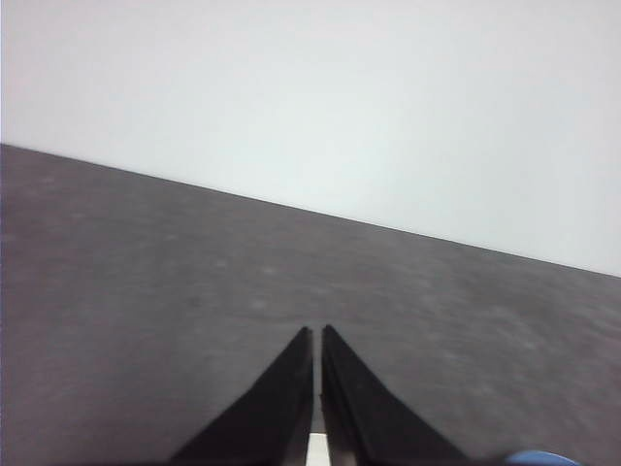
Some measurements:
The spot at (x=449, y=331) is 0.0 cm above the work surface.
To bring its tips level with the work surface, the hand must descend 27.4 cm.
